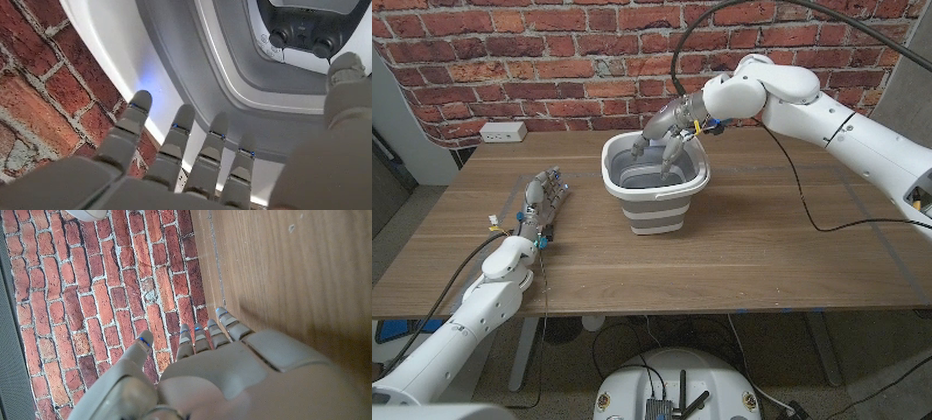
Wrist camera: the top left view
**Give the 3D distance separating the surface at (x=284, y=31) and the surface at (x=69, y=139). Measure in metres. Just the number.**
0.480

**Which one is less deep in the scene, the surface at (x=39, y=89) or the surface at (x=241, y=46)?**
surface at (x=241, y=46)

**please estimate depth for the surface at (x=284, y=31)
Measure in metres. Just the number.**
0.244

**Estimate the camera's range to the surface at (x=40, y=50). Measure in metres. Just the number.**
0.502

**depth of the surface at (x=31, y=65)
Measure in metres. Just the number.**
0.487

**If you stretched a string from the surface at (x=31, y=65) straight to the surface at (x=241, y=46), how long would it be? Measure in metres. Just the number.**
0.386

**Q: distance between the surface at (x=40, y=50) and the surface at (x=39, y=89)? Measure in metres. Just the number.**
0.063

